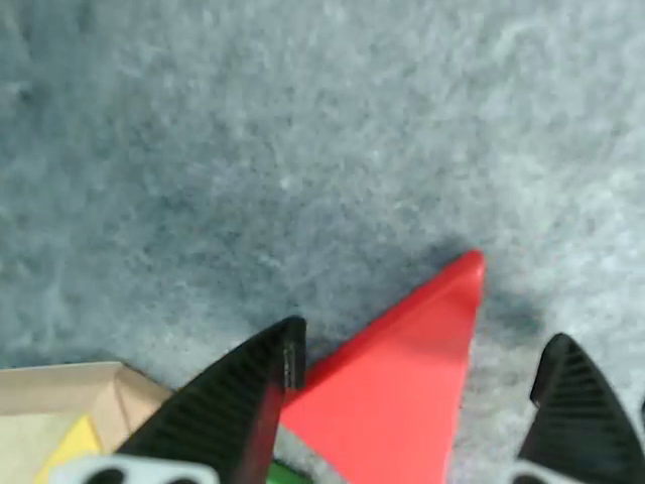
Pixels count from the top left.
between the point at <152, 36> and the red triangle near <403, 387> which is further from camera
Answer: The red triangle near <403, 387>.
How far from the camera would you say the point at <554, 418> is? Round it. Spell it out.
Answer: Nine centimetres.
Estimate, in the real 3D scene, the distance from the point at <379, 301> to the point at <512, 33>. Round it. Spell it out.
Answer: Seven centimetres.
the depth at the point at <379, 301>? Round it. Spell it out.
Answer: Twelve centimetres.
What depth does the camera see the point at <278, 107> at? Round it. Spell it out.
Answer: Ten centimetres.
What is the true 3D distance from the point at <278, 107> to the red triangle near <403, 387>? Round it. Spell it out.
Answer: Eight centimetres.
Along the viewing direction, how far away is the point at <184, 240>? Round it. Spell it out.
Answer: Eleven centimetres.
